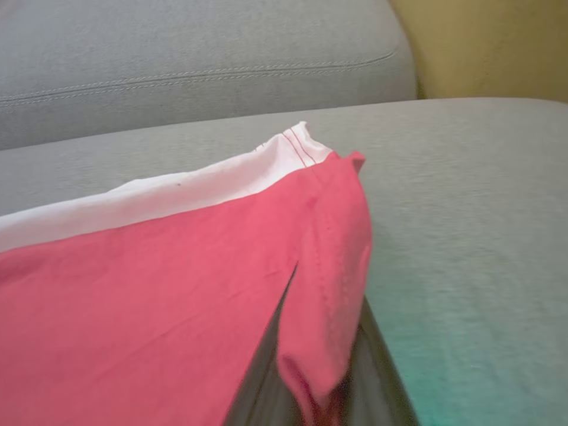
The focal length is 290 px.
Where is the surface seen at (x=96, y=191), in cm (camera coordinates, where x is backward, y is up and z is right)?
(-18.8, 1.2, -11.1)

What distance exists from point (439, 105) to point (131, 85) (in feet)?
1.028

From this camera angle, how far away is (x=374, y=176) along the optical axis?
0.173 meters

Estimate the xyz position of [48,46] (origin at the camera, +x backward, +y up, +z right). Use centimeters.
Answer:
(-36.3, 18.7, -26.4)

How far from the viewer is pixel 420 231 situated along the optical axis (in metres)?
0.146

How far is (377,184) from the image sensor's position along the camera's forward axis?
168 millimetres

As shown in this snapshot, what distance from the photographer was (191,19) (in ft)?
1.154

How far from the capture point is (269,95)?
0.340 m

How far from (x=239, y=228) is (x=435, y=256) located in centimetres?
9.9

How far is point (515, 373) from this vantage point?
95 millimetres

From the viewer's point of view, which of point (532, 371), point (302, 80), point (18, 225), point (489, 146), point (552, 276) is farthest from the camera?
point (302, 80)

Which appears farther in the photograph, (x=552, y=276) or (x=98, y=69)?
(x=98, y=69)

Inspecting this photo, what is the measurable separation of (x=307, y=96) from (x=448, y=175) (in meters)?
0.215

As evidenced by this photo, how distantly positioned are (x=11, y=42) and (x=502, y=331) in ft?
1.819

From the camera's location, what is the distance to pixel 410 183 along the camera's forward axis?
16.7 cm

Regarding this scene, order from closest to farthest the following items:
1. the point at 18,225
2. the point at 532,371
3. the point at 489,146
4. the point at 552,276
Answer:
the point at 532,371
the point at 552,276
the point at 18,225
the point at 489,146

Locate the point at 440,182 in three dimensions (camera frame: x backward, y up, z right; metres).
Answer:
(-0.166, 0.018, 0.093)

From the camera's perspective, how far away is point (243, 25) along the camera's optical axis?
1.120 feet

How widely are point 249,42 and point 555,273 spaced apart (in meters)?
0.342

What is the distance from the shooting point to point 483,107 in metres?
0.214

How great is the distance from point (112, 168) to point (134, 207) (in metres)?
0.048

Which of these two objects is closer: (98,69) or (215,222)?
(215,222)
